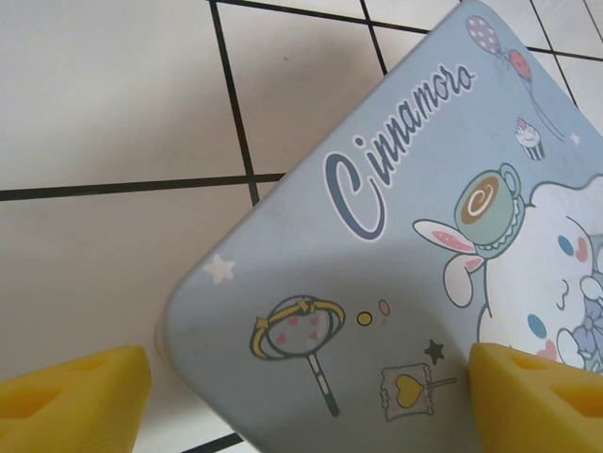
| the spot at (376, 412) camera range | 82 mm |
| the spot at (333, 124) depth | 197 mm |
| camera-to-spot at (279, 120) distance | 184 mm |
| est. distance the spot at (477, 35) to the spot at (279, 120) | 91 mm |
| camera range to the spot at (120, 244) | 139 mm |
